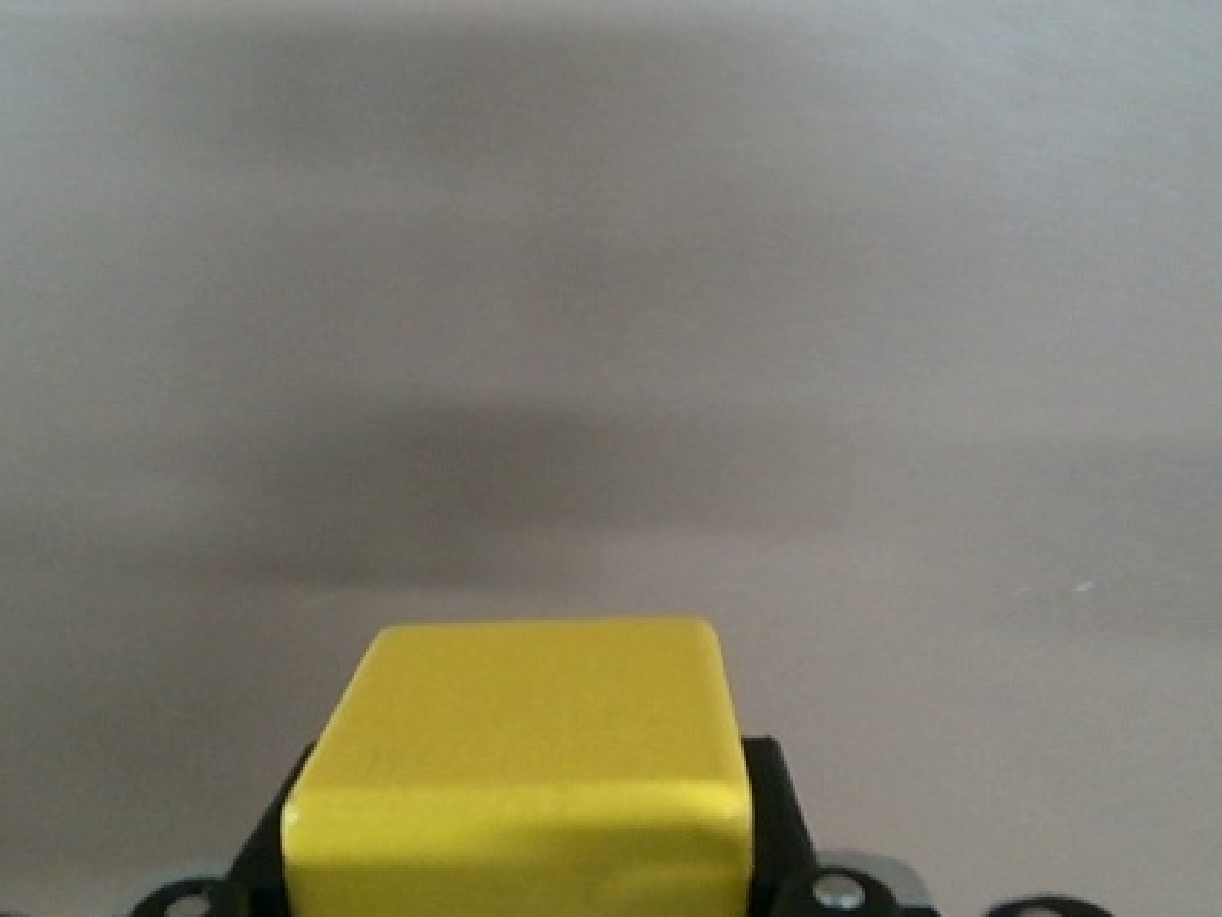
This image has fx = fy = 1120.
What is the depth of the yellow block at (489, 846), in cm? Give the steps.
Physical size ≈ 5.1 cm
Endpoints: (283, 846), (750, 846)
Size in the image = 750 - 283 = 467 px
Distance from the camera = focal length × physical size / size in the image = 1120 × 5.1 / 467 = 12.2 cm
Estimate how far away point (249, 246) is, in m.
0.286
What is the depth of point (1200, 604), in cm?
29.0
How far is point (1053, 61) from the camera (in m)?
0.254
